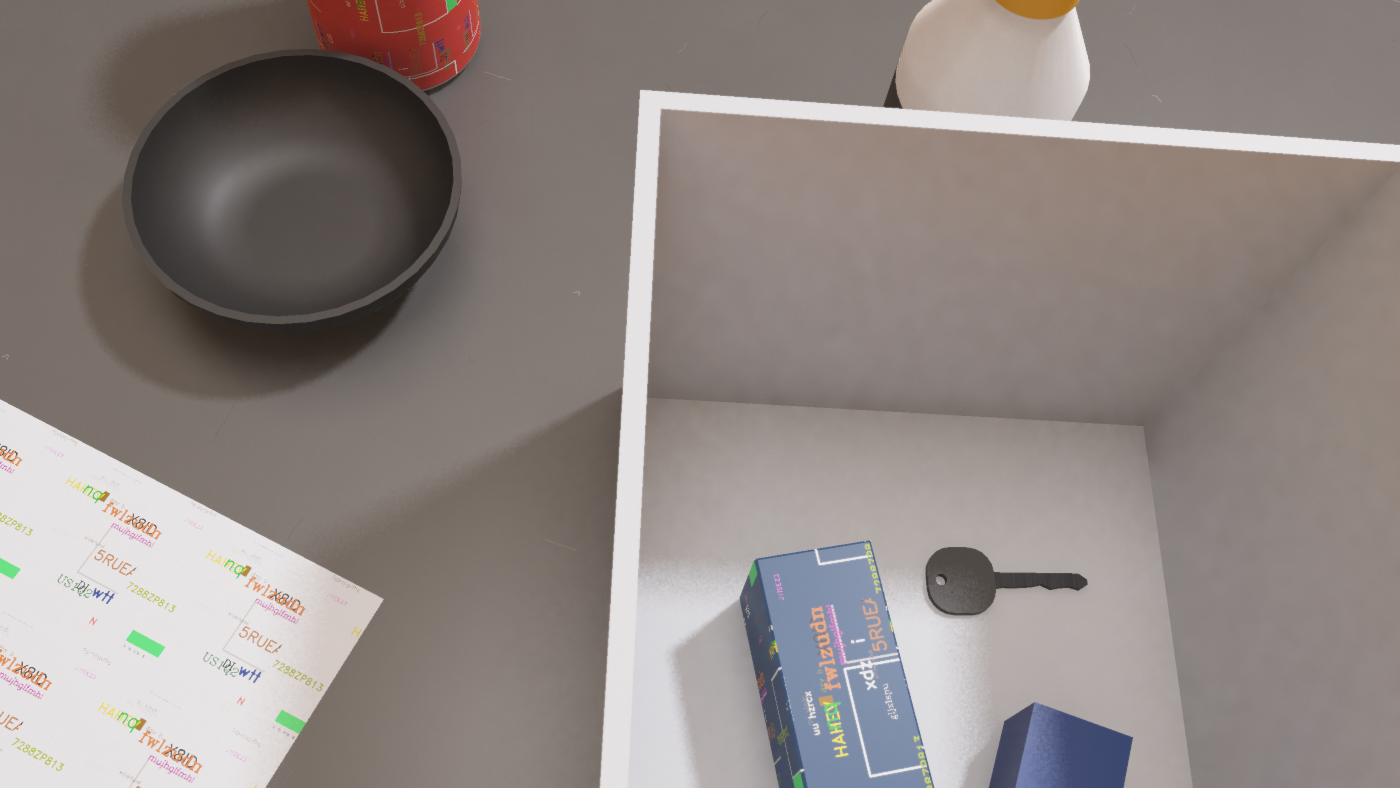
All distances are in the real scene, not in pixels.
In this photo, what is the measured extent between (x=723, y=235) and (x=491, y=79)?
0.202 meters

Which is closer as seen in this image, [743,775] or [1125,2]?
[743,775]

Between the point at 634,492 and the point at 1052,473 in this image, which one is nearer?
the point at 634,492

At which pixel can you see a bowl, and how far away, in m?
(293, 190), 0.482 m

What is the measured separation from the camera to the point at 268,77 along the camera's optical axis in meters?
0.475

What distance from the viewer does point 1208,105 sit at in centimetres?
54.2

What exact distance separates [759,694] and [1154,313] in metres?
0.176

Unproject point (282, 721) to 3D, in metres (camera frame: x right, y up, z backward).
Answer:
(-0.134, -0.105, -0.402)

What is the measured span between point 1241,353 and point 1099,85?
188mm

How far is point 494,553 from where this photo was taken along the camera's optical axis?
0.431 meters

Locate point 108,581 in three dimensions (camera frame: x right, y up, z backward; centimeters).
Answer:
(-19.6, -6.2, -41.6)

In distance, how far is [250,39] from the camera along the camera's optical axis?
1.691ft

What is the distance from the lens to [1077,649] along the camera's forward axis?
43.0cm

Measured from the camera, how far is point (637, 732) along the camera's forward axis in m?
0.407

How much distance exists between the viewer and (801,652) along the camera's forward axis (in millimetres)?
376

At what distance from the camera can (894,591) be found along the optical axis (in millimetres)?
434

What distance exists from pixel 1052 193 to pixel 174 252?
0.306 m
